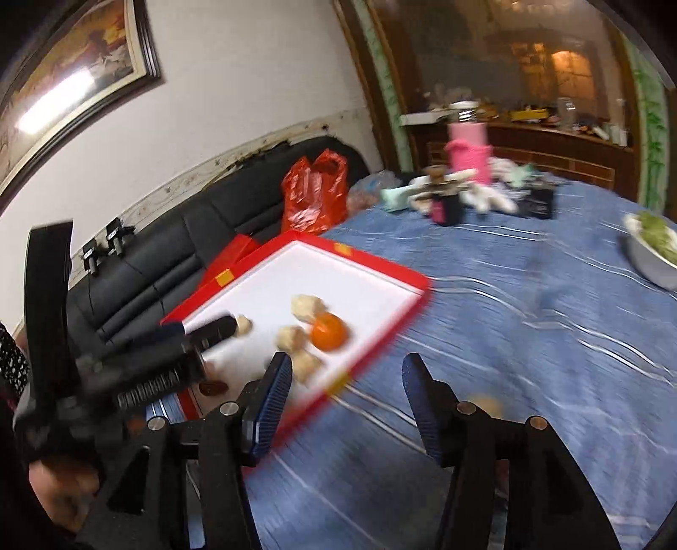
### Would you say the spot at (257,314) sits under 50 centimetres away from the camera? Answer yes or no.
Yes

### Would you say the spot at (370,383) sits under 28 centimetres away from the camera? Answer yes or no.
Yes

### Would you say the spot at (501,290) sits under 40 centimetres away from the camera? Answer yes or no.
Yes

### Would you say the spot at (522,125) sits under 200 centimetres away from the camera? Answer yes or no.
Yes

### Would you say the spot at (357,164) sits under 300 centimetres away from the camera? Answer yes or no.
Yes

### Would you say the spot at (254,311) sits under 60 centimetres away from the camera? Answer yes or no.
Yes

